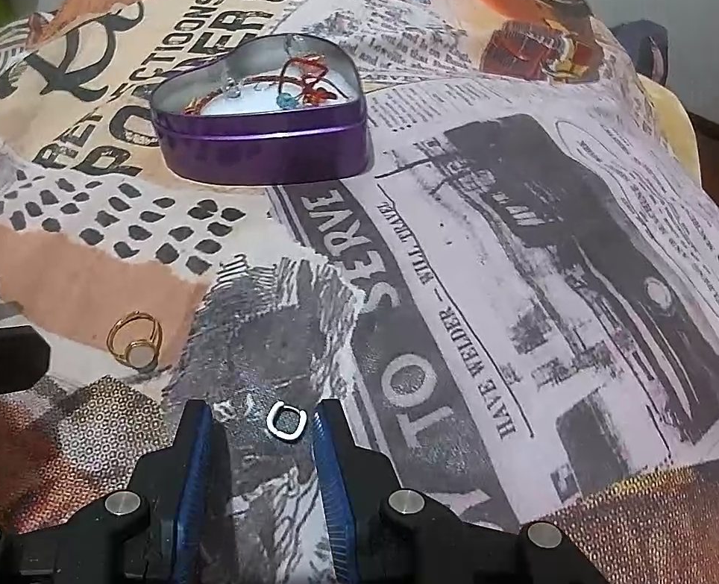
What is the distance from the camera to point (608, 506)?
3.95 inches

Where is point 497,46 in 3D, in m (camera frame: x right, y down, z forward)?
(0.115, -0.185, 0.309)

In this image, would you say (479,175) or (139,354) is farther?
(479,175)

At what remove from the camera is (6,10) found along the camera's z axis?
3.598 feet

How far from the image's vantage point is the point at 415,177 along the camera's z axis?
0.190 m

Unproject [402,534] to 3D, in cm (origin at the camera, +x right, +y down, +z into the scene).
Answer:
(0.9, 4.3, 7.4)

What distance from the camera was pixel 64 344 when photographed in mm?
131

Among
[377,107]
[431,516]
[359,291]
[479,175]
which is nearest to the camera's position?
[431,516]

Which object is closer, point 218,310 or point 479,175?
point 218,310

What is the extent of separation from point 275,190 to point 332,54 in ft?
0.288

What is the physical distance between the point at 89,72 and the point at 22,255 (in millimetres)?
178

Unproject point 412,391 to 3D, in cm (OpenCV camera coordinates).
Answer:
(1.5, 2.7, 12.5)

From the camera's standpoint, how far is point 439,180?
18.7 cm

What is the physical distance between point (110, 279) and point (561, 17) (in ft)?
1.952

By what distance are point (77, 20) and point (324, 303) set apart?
1.820 ft

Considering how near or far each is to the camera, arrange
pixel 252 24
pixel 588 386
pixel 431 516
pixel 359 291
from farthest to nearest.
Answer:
pixel 252 24 → pixel 359 291 → pixel 588 386 → pixel 431 516

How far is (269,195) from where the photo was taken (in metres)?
0.184

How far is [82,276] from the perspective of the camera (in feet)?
0.492

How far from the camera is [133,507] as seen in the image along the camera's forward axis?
0.069 meters

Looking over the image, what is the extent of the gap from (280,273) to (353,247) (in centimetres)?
2.7

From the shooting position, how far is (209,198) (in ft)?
0.604

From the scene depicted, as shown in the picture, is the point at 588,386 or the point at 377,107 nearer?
the point at 588,386

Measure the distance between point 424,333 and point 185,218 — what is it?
0.344 feet
